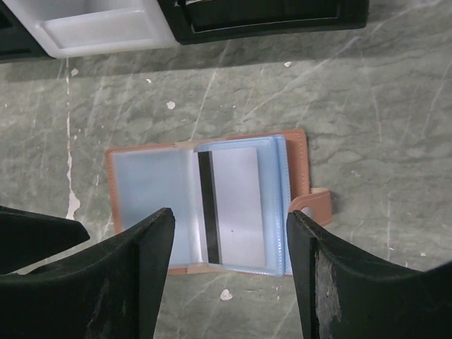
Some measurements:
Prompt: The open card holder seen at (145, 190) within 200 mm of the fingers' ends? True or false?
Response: True.

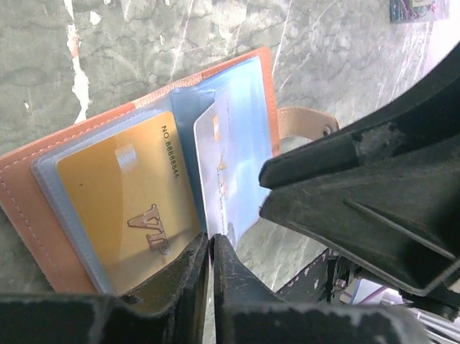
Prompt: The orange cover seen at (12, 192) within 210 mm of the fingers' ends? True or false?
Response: True.

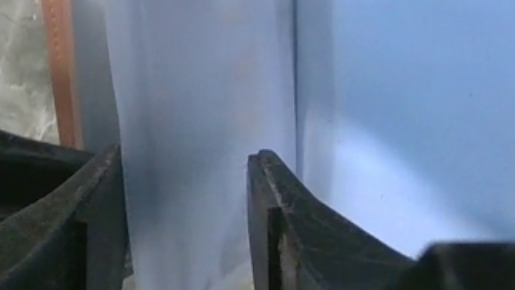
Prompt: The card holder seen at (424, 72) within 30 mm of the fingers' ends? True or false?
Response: False.

